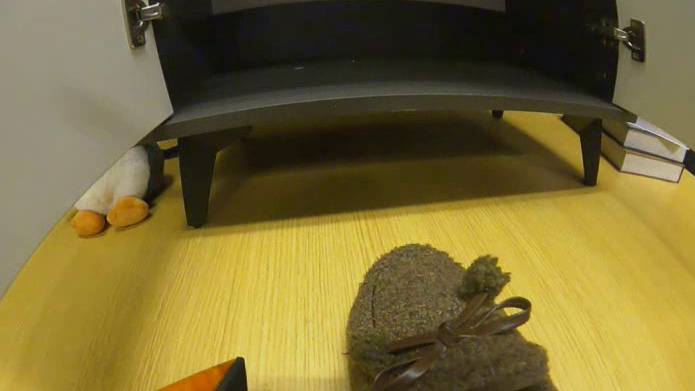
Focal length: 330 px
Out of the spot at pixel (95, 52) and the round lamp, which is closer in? The camera can't see the round lamp from here.
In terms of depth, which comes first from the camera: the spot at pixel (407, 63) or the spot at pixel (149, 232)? the spot at pixel (149, 232)
